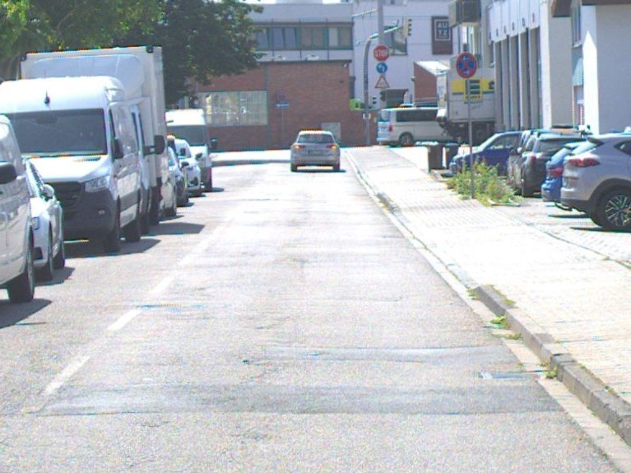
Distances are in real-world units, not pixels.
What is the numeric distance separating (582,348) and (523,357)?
1.45ft

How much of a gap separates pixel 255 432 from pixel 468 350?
20.4 feet

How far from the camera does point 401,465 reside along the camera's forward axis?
14.0m

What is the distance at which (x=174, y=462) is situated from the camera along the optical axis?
14.0 meters

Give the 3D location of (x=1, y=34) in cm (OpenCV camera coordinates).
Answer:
(-578, -371, 5206)

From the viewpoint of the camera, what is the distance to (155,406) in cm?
1687

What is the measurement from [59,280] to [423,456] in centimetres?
1519

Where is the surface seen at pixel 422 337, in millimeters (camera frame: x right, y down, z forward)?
(869, 822, 22972)

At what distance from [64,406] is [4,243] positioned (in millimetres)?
8072

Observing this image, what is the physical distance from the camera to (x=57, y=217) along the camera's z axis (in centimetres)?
3263

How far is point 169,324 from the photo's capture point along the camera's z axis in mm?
24398

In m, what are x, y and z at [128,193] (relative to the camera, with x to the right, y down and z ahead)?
(-2.65, -0.60, 40.14)

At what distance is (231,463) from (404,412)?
274 cm

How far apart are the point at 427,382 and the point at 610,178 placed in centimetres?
2779

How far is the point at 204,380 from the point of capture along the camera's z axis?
18.9m

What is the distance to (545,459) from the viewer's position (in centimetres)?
1413

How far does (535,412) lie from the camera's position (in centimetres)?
1653

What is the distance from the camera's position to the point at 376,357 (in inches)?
818
